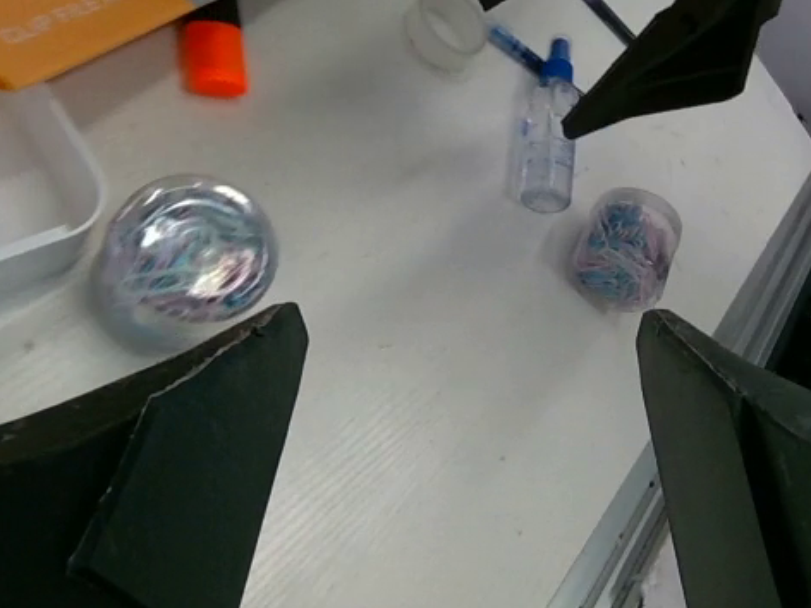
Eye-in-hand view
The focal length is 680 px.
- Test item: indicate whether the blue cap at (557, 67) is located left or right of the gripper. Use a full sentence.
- Relative to the end effector, the blue cap at (557, 67) falls on the right.
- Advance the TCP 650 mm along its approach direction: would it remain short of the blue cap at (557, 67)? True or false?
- False.
